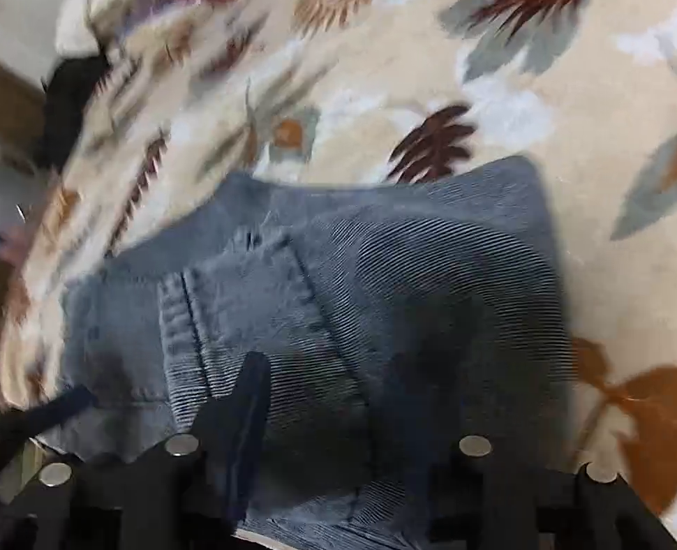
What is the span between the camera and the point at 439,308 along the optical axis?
0.171 meters

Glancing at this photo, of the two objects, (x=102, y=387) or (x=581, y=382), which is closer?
(x=581, y=382)

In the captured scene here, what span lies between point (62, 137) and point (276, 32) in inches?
25.07

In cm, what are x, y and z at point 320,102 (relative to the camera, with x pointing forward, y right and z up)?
(33.1, -1.5, 14.0)

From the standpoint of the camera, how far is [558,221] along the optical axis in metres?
0.185

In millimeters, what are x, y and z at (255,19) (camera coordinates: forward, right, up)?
(485, -107, 335)

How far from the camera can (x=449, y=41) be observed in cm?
26.8

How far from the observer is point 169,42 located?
2.081 ft

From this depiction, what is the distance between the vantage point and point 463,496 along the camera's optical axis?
0.071 meters

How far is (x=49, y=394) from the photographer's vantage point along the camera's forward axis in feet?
1.474

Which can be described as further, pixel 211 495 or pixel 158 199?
pixel 158 199

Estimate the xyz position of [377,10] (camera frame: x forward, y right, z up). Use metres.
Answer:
(0.331, 0.038, 0.236)

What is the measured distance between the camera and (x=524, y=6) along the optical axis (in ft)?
0.777

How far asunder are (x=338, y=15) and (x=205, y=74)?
0.225 meters

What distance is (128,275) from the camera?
1.070 feet

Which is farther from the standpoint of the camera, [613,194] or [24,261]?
[24,261]

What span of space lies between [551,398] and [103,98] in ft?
3.094

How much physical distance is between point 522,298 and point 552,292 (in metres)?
0.013

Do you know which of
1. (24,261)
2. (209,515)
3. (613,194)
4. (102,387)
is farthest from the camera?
(24,261)

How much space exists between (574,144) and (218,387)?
0.734ft

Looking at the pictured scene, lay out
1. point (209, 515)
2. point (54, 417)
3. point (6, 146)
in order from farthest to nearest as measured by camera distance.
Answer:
point (6, 146)
point (54, 417)
point (209, 515)

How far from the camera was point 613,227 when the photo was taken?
6.53 inches

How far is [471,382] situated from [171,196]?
14.55 inches
